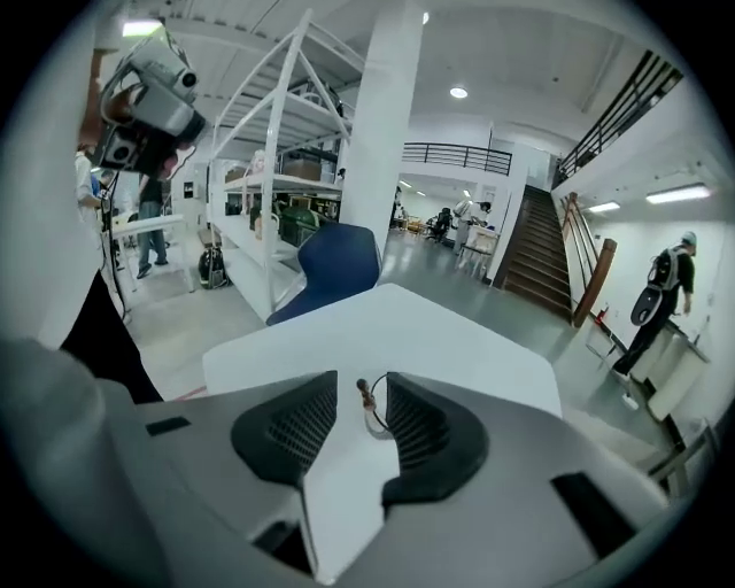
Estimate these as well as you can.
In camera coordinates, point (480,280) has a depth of 98.2 inches.
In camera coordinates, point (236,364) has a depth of 10.2 inches.
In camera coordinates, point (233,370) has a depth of 9.8 inches.
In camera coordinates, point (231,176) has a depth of 43.9 inches.
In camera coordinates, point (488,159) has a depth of 162.9 inches.
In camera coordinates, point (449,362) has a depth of 14.0 inches.
